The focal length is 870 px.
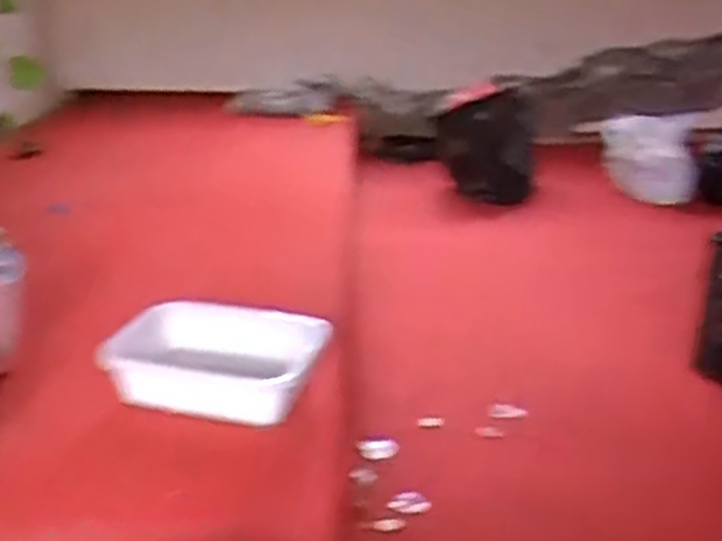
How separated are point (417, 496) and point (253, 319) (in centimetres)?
36.8

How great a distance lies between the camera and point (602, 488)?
1527 mm

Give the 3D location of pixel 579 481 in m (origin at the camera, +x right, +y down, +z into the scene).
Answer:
(0.379, 0.368, 1.540)

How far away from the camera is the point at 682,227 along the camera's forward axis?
242.8 centimetres

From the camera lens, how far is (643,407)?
1.78 meters

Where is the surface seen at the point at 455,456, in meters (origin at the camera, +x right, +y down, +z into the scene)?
(0.154, 0.304, 1.432)

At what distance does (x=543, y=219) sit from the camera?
8.203 feet

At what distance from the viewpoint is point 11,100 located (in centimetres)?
269.2

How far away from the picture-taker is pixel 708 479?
1.56 meters

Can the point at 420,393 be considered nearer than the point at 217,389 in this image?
No

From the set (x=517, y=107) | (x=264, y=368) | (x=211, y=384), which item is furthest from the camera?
(x=517, y=107)

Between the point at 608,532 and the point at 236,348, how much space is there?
26.09 inches

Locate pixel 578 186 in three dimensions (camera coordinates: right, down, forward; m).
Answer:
(0.668, -0.258, 2.735)

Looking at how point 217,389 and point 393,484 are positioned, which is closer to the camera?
point 217,389

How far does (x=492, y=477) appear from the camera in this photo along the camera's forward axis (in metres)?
1.42

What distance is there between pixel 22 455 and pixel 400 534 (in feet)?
1.79

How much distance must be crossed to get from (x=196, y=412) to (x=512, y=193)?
6.008 feet

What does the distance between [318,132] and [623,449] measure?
1.50 m

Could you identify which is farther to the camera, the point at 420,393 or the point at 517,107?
the point at 517,107

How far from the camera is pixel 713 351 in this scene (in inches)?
68.71

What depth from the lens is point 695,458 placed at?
5.317ft

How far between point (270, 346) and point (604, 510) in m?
0.62

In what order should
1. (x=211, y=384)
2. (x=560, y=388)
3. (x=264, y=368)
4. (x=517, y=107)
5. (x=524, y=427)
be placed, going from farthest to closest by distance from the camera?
(x=517, y=107) → (x=560, y=388) → (x=524, y=427) → (x=264, y=368) → (x=211, y=384)
